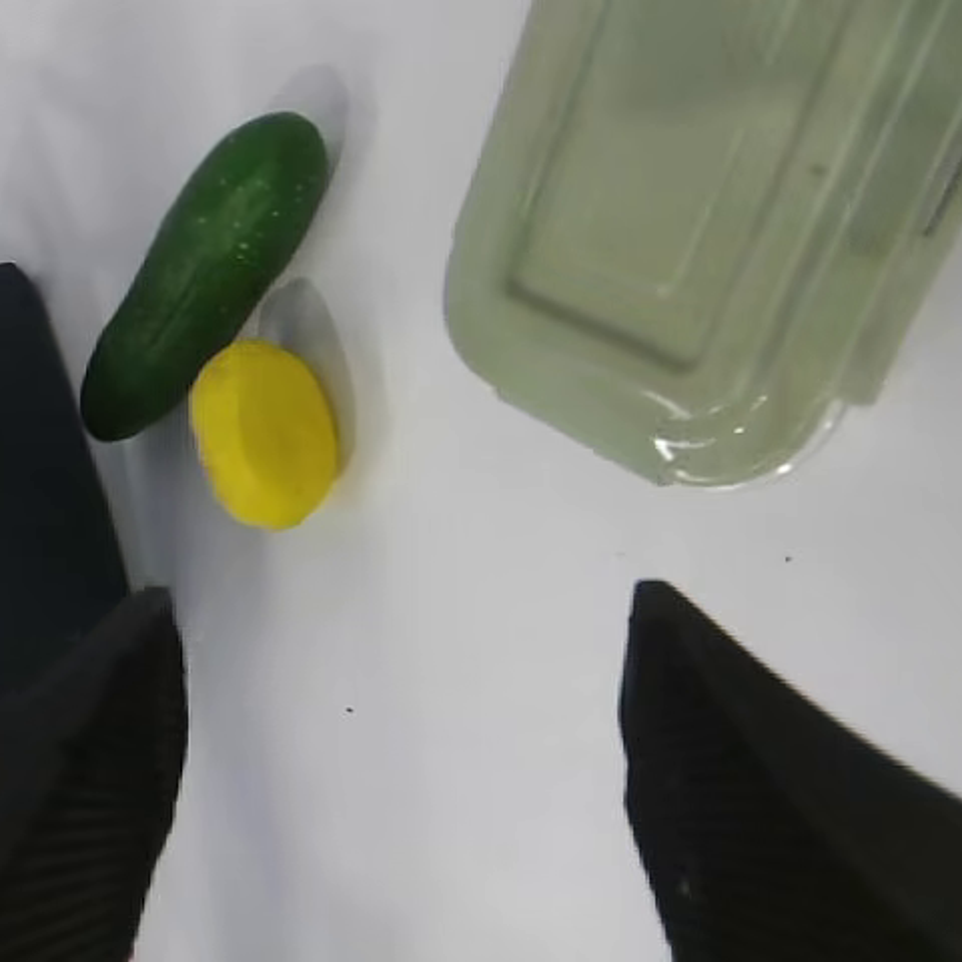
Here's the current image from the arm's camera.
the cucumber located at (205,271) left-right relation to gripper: Left.
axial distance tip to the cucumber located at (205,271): 24.0 centimeters.
